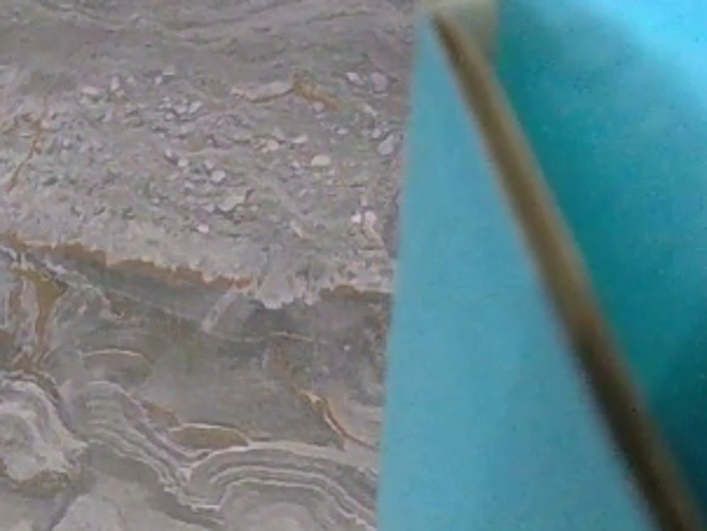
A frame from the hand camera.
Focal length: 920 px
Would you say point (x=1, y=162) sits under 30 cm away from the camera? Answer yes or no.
yes
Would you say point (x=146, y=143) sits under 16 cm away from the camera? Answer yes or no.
no
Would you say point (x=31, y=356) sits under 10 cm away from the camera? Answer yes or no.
no
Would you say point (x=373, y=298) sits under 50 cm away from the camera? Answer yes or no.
yes
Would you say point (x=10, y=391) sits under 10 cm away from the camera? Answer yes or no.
no
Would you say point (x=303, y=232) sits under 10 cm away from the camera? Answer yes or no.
no
